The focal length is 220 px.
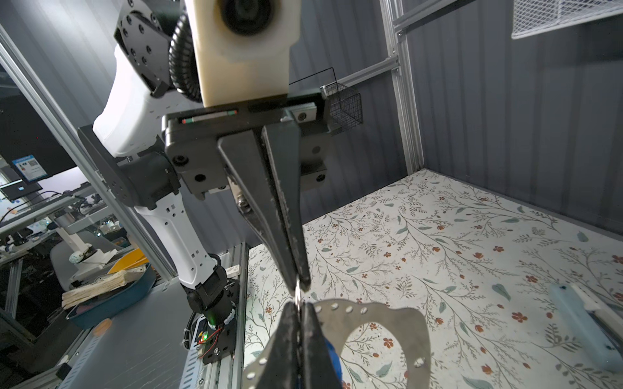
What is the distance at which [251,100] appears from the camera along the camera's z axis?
4.96 inches

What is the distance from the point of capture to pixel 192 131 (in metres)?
0.115

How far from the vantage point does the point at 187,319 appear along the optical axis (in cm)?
59.1

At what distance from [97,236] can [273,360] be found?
4.958ft

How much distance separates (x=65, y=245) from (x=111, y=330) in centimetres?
108.3

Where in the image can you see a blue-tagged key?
(332, 357)

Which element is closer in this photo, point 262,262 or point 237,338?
point 237,338

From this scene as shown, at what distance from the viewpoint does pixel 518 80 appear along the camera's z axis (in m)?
0.463

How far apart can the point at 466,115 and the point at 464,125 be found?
0.028 meters

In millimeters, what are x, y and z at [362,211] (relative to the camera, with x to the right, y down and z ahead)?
(206, 69, 727)

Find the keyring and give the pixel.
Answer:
[298, 292]

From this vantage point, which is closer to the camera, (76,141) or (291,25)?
(291,25)

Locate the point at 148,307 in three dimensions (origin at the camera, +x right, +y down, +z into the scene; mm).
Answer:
(-482, 352, 696)

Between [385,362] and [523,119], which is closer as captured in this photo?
[385,362]

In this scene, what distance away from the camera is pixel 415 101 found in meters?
0.771

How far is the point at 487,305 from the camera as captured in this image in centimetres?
36.6

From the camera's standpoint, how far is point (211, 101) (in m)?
0.120

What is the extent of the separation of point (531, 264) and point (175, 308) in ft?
2.810

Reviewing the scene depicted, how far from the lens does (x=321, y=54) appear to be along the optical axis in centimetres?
70.1
